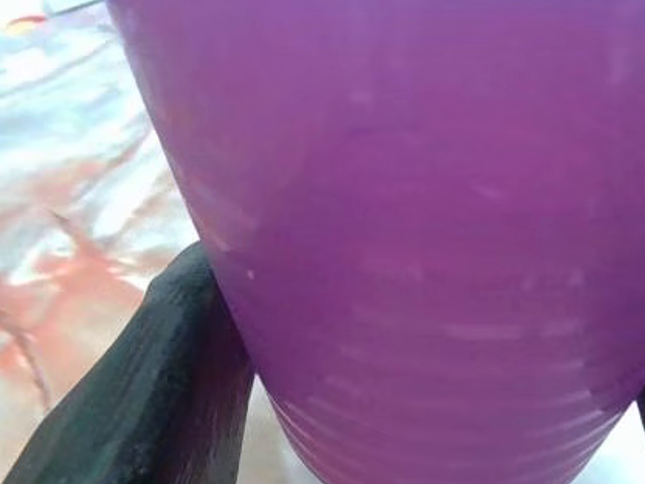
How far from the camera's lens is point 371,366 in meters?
0.062

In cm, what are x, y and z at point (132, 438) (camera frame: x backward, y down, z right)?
(-5.9, 1.8, -1.7)

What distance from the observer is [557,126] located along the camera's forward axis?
49 millimetres

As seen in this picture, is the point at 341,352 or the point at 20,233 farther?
the point at 20,233

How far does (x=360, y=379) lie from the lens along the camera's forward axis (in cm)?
6.5

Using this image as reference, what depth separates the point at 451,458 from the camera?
72 mm

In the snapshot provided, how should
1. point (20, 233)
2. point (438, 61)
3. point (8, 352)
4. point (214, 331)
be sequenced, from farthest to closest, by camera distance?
point (20, 233)
point (8, 352)
point (214, 331)
point (438, 61)

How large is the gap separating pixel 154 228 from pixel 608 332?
0.242 meters

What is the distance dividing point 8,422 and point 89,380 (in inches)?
6.28

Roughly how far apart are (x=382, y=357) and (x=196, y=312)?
0.075 ft

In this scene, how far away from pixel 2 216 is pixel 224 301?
0.290 meters

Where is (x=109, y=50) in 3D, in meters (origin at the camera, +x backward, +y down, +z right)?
(-0.554, -0.163, -0.179)

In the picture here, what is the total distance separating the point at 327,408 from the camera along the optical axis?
0.242ft

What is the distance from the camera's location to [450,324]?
0.183 feet

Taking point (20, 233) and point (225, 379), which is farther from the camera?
point (20, 233)

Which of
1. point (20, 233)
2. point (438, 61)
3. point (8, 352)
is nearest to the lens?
point (438, 61)

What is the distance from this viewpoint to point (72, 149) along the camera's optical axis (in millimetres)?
382

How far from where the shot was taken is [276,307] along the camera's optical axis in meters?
0.065

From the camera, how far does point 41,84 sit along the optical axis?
513 millimetres

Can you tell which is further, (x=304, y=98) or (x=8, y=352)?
(x=8, y=352)

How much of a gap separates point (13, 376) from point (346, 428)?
0.593 feet

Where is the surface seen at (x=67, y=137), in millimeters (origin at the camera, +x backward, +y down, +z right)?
(-403, -64, -155)

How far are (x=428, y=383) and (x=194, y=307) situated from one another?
28 millimetres
